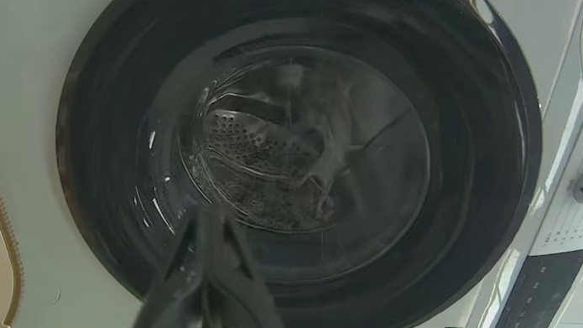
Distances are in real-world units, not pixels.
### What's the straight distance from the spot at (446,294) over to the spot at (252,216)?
The direct distance between the spot at (446,294) and the spot at (252,216) works out to 239 millimeters.

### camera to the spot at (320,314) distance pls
From the lens, the spot at (320,314) is about 526 millimeters away.

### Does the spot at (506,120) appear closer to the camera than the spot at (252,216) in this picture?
Yep.

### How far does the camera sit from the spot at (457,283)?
Measured from the camera, the spot at (457,283) is 484 millimeters away.

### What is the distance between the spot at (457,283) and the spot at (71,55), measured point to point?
The actual distance between the spot at (457,283) and the spot at (71,55) is close to 479 millimeters.

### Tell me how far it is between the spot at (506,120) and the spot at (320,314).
Straight-line distance, the spot at (506,120) to the spot at (320,314): 298 millimeters.

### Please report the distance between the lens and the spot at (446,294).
The distance from the camera to the spot at (446,294) is 491 millimeters.

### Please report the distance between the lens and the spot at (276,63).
The distance from the camera to the spot at (276,63) is 436 millimeters.

